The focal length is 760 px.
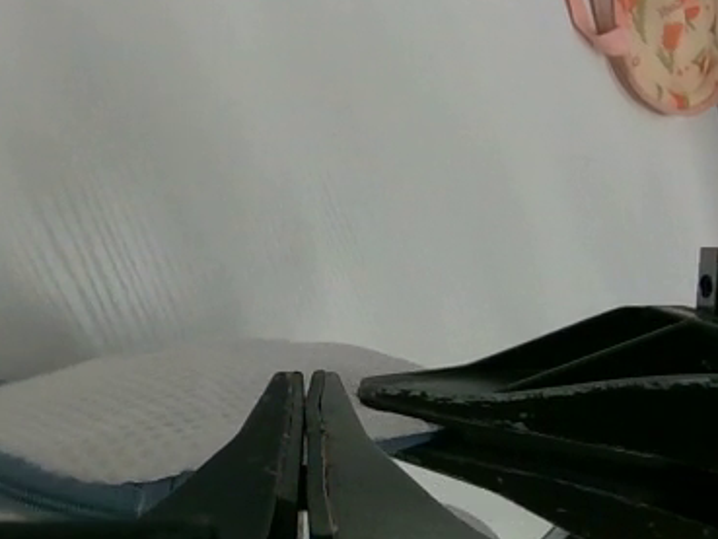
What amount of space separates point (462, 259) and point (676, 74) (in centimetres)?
28.1

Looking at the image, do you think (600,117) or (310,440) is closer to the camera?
(310,440)

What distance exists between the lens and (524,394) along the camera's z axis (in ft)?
0.575

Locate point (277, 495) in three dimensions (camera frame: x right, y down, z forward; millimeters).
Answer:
(-9, 26, 85)

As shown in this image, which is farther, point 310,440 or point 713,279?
point 713,279

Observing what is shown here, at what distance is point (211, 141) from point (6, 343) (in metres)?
0.137

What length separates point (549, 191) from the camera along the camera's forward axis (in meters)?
0.544

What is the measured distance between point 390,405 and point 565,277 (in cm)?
38.8

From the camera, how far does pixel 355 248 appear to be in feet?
1.399

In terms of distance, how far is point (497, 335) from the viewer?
0.500 metres

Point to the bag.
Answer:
(135, 411)

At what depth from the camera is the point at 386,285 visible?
1.441 feet

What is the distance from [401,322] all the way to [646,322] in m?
0.249

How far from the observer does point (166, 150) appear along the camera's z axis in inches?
13.96

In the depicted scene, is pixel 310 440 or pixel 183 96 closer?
pixel 310 440

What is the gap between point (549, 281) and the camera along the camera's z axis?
0.538m

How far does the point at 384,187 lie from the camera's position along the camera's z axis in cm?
44.3

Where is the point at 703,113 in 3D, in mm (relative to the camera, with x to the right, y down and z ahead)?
(303, -137, 698)
